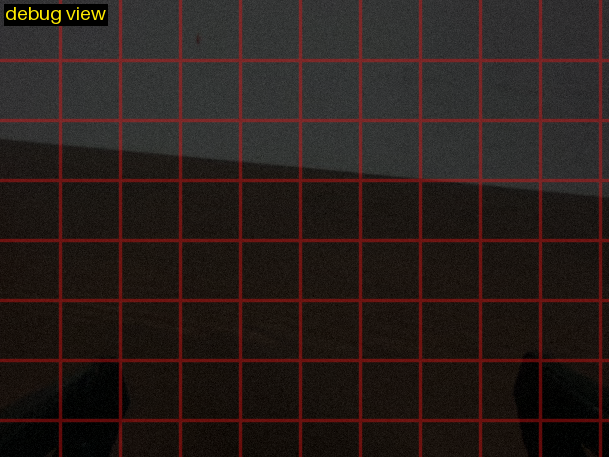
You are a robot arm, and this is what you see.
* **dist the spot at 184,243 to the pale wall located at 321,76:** 11 in
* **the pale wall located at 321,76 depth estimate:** 22 in
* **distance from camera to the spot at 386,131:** 23 in
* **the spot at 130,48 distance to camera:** 22 in
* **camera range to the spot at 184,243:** 17 in
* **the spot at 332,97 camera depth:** 22 in
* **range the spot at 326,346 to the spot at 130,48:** 19 in
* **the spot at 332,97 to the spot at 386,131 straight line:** 4 in
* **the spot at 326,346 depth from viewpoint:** 13 in
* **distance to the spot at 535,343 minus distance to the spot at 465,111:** -9 in
